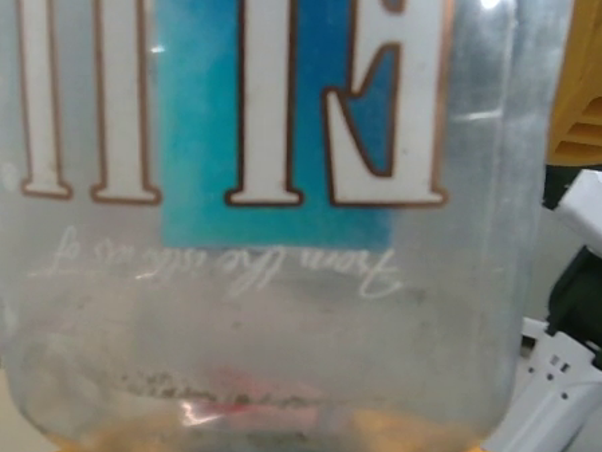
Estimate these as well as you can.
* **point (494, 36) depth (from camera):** 5 centimetres
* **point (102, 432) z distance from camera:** 6 centimetres
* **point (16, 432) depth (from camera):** 46 centimetres
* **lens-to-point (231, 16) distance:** 5 centimetres
